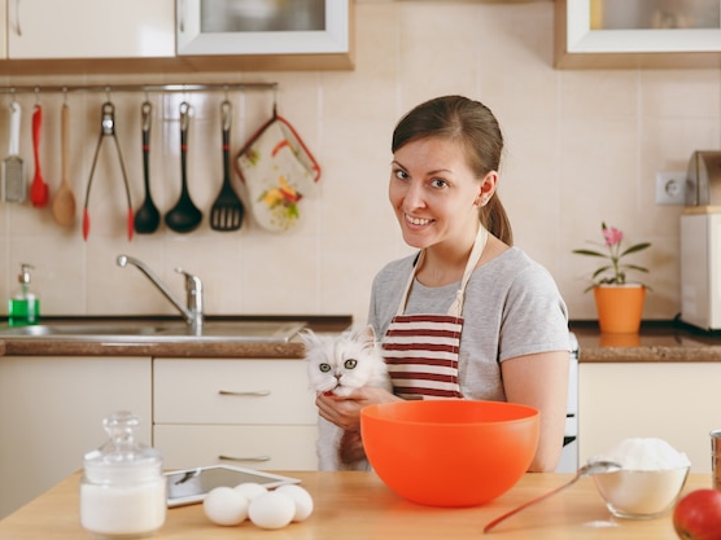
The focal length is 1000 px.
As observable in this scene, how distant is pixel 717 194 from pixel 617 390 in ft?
2.14

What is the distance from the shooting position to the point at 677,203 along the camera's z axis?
3.05m

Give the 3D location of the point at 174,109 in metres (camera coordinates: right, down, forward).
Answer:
(-0.58, -0.50, 3.13)

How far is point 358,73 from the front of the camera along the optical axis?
3092mm

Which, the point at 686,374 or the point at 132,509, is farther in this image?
the point at 686,374

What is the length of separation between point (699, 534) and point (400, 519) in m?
0.34

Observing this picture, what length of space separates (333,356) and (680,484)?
545 mm

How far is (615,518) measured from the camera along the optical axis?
1.16 m

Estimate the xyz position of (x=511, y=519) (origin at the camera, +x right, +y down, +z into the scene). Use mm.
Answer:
(175, 290, 1153)

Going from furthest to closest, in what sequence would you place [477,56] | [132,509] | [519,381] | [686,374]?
[477,56] > [686,374] > [519,381] > [132,509]

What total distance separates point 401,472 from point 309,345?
1.41 feet

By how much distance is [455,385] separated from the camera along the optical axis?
1.62m

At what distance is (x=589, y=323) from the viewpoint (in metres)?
3.07

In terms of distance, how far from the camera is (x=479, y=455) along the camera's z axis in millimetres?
1165

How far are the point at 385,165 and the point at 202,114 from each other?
0.59 meters

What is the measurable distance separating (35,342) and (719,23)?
2.00 m

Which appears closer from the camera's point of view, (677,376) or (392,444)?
(392,444)

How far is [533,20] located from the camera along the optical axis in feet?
9.99

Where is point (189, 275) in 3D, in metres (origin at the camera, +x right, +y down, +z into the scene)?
(-0.51, 0.02, 3.00)

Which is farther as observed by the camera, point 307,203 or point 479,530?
point 307,203

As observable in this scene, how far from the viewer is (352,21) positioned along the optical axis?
294cm

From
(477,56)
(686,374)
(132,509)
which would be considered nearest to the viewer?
(132,509)

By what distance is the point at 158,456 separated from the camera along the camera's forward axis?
1.09 meters
